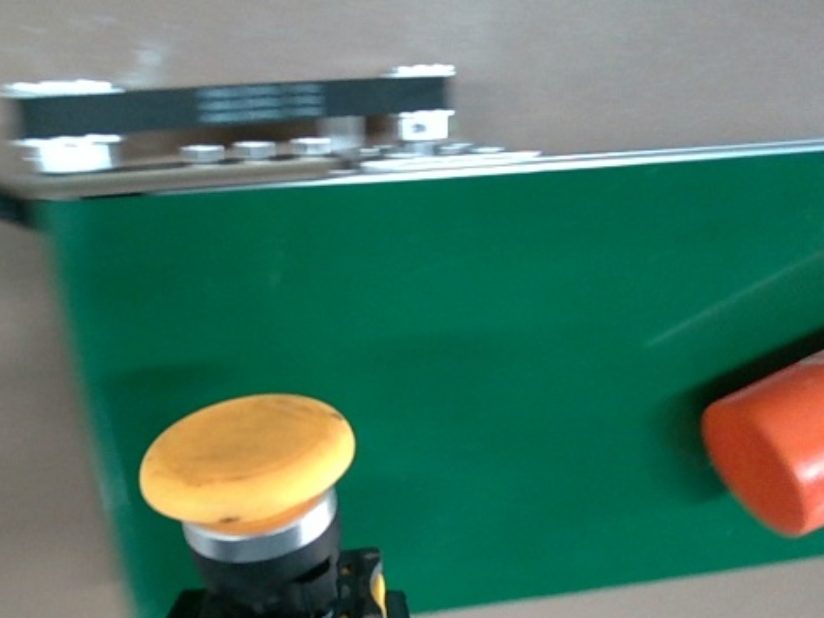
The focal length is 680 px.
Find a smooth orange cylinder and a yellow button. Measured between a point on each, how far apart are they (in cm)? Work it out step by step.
Smooth orange cylinder: at (796, 442), depth ≈ 19.1 cm
Yellow button: at (242, 468), depth ≈ 12.1 cm
Offset in the image plane ≈ 14.8 cm
Depth offset = 19.1 − 12.1 = 7.0 cm
Total distance = √(offset in the image plane² + depth offset²) = √(14.8² + 7.0²) = 16.4 cm
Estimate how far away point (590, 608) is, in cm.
34.1
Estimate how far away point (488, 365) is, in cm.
20.1
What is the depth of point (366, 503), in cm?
21.3
